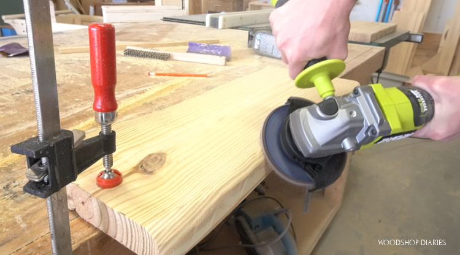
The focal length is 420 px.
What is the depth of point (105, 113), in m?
0.525
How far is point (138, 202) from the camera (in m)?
0.551
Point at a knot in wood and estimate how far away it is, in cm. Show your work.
Position in the image: (152, 163)
Edge pixels: (138, 171), (165, 154)
Size in pixels = √((165 - 138)² + (171 - 154)²) = 32 px
Actual size ≈ 4.8 cm
Depth = focal length × actual size / size in pixels = 420 × 4.8 / 32 = 63.0 cm
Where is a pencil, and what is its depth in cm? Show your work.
Position in the image: (178, 74)
Edge pixels: (148, 73), (208, 75)
Size in pixels = √((208 - 148)² + (75 - 73)²) = 60 px
Actual size ≈ 14.3 cm
Depth = focal length × actual size / size in pixels = 420 × 14.3 / 60 = 100.1 cm
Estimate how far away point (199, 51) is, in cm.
116.3
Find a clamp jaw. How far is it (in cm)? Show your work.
Position in the image: (65, 142)
Edge pixels: (45, 197), (114, 27)
Size in pixels = √((114 - 45)² + (197 - 27)²) = 183 px
Actual size ≈ 21.8 cm
Depth = focal length × actual size / size in pixels = 420 × 21.8 / 183 = 50.0 cm
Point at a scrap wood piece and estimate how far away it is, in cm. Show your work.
Position in the image: (136, 44)
Edge pixels: (57, 50), (218, 40)
Size in pixels = √((218 - 57)² + (50 - 40)²) = 161 px
Actual size ≈ 44.3 cm
Depth = focal length × actual size / size in pixels = 420 × 44.3 / 161 = 115.6 cm
